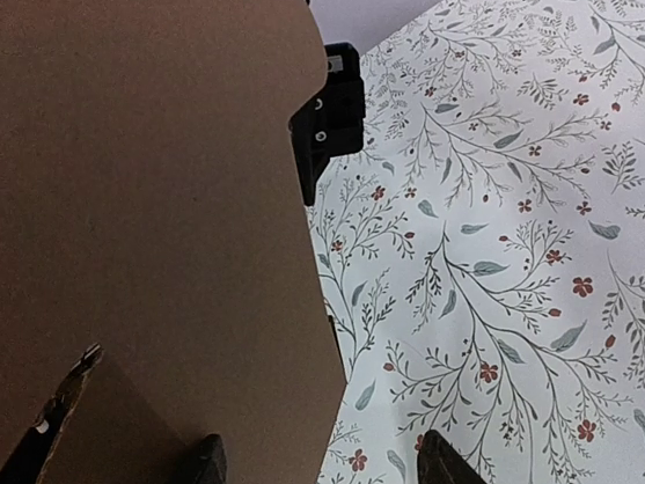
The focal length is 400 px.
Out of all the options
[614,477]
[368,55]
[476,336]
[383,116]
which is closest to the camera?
[614,477]

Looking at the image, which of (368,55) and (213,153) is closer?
(213,153)

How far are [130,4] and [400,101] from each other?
49.6cm

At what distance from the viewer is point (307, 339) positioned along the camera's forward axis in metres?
0.16

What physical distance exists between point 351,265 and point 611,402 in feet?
0.94

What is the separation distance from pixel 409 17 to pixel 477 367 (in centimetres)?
64.3

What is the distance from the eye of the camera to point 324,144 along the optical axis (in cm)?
23.1

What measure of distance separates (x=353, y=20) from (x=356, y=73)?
1.748 ft

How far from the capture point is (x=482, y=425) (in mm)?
250

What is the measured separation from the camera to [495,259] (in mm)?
312

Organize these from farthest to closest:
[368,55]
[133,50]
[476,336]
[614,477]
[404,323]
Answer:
[368,55], [404,323], [476,336], [614,477], [133,50]

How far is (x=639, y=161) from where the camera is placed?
252 mm

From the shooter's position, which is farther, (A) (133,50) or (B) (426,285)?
(B) (426,285)

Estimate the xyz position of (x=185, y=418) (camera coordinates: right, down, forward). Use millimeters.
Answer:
(-34, 44, 88)

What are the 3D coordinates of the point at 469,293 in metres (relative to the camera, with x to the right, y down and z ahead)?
(0.123, 0.043, 0.313)

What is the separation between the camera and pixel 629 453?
17.0 cm

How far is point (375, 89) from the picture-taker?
1.870 feet

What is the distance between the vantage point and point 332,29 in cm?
66.5

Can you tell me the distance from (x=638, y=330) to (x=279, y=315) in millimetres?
242

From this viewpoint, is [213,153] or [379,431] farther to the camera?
[379,431]

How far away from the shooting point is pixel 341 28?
0.66 meters

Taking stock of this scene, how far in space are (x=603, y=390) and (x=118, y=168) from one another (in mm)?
286

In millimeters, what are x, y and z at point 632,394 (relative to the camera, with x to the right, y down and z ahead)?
(202, 97, 188)
